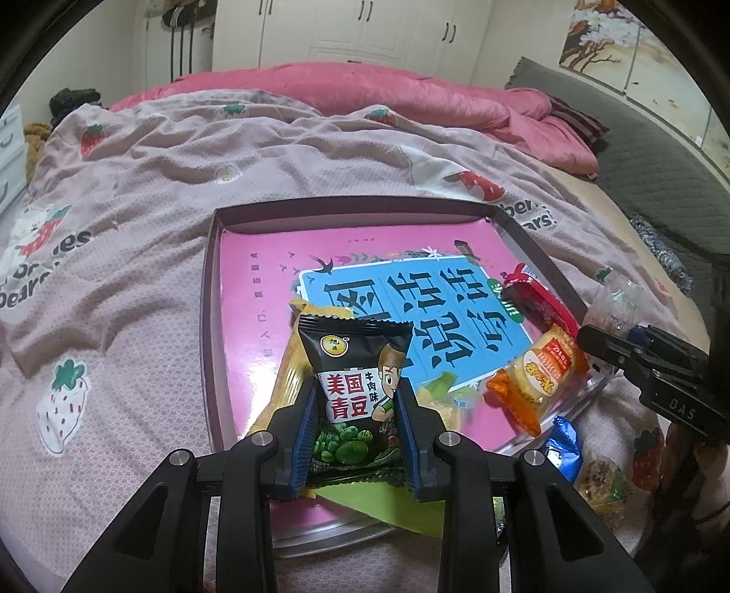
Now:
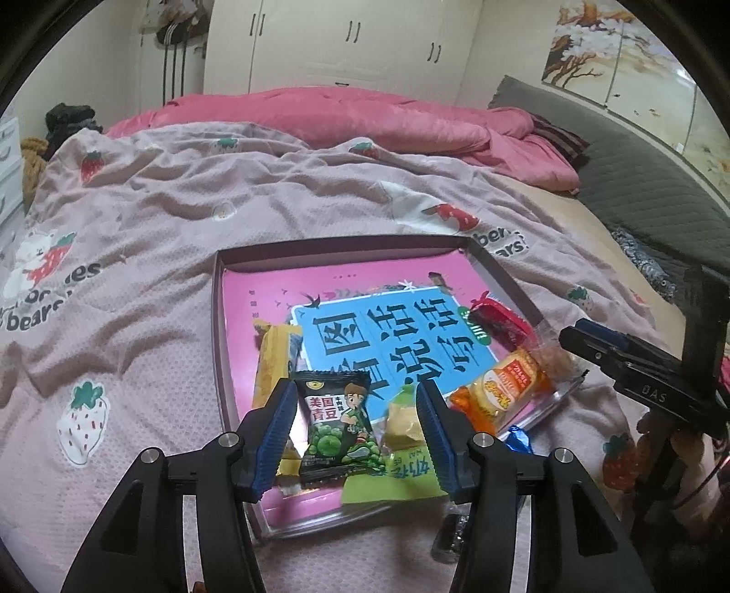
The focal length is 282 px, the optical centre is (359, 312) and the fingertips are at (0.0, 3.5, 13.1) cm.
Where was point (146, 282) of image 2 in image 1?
[136, 247]
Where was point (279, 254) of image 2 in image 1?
[286, 214]
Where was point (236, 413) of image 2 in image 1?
[227, 396]
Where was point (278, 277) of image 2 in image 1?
[285, 239]
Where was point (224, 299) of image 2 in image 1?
[221, 263]
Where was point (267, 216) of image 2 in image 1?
[275, 178]
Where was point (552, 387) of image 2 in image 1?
[588, 373]
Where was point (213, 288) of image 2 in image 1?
[208, 249]
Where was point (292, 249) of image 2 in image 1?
[301, 208]
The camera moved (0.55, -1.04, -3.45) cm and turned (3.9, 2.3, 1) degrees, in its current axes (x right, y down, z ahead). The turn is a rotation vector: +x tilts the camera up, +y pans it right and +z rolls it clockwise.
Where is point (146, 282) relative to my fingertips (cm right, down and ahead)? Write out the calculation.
Same point in image 1: (136, 247)
Lens distortion: too large to triangulate
Depth ≈ 20.3 cm
Right of the camera ≈ -19.5 cm
Down from the camera ≈ -2.8 cm
Offset = (right, down, depth) − fingertips = (-19.5, -2.8, 20.3) − (0.0, 3.5, 13.1) = (-19.5, -6.3, 7.2) cm
Between the fingers? no
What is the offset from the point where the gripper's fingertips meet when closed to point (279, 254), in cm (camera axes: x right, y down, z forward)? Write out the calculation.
Same point in image 1: (286, 214)
Lens distortion: too large to triangulate
Depth ≈ 25.5 cm
Right of the camera ≈ -7.5 cm
Down from the camera ≈ -5.4 cm
Offset = (right, down, depth) − fingertips = (-7.5, -5.4, 25.5) − (0.0, 3.5, 13.1) = (-7.5, -8.9, 12.4) cm
Between the fingers? no
